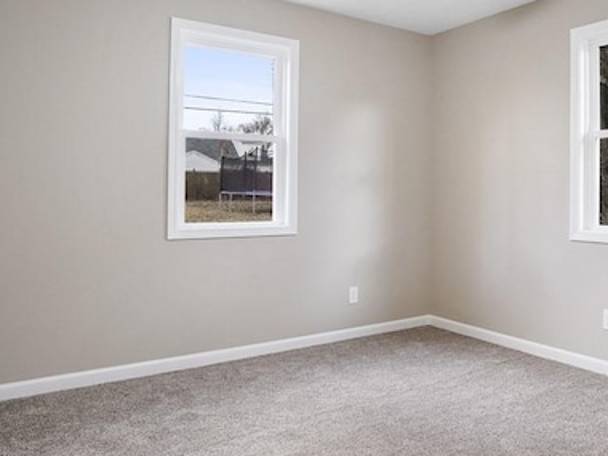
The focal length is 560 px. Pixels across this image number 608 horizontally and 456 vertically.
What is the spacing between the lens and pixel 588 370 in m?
3.42

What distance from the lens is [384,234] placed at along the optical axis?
14.6 feet

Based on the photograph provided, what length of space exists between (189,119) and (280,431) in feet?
6.68

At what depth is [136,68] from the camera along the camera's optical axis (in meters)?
3.40

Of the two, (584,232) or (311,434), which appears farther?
(584,232)

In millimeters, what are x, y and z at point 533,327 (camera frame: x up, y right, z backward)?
(-688, 1597, -3797)

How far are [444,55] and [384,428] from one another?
308cm

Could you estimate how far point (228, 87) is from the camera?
12.5 feet

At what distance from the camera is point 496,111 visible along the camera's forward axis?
157 inches

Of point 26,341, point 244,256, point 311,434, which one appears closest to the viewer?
point 311,434

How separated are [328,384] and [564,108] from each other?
2.32 metres

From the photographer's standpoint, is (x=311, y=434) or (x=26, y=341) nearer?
(x=311, y=434)

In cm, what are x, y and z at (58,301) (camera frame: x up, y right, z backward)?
(-40, -134, -327)

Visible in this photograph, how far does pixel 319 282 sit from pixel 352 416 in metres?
1.42

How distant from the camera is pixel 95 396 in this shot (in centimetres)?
319

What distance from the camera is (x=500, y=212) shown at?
402cm

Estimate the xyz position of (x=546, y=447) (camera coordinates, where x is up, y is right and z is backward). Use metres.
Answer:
(-0.96, 1.07, -2.44)

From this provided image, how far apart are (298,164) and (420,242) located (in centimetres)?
132

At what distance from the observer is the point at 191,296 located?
366 centimetres

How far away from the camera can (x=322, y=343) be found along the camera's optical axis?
415 centimetres

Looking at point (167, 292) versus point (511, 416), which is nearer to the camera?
point (511, 416)

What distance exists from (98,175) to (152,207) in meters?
0.36

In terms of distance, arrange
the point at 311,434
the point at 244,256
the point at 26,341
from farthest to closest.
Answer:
1. the point at 244,256
2. the point at 26,341
3. the point at 311,434
